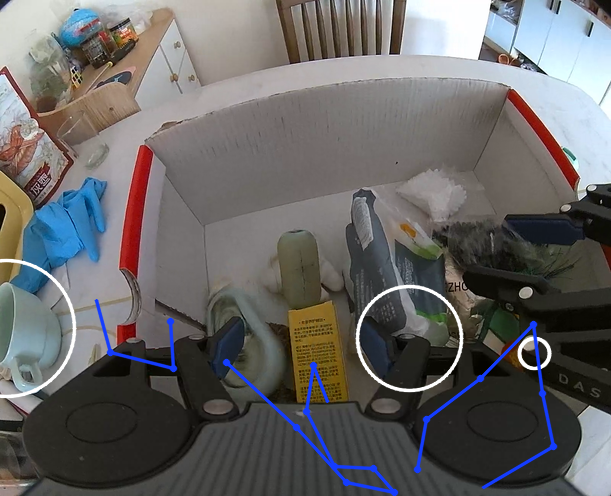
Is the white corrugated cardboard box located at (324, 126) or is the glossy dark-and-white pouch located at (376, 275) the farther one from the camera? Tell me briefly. The white corrugated cardboard box is farther.
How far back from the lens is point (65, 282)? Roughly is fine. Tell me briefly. The camera is 10 inches from point (65, 282).
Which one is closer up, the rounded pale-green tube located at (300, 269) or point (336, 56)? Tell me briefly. Should be the rounded pale-green tube located at (300, 269).
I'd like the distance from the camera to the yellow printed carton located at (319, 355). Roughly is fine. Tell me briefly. It's roughly 7 inches from the lens.
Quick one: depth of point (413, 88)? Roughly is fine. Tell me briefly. Close to 6 inches.
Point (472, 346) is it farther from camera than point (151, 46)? Nope
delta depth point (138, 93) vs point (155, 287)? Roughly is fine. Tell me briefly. Something like 10 inches.
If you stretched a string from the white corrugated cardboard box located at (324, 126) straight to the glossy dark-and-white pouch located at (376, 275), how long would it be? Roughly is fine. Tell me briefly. Around 4 inches, point to point.
